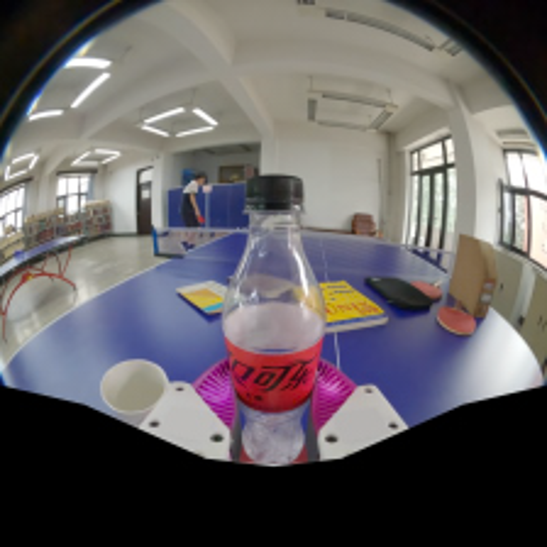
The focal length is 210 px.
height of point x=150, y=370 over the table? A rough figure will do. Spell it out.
eight centimetres
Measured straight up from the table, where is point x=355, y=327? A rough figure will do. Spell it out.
zero centimetres
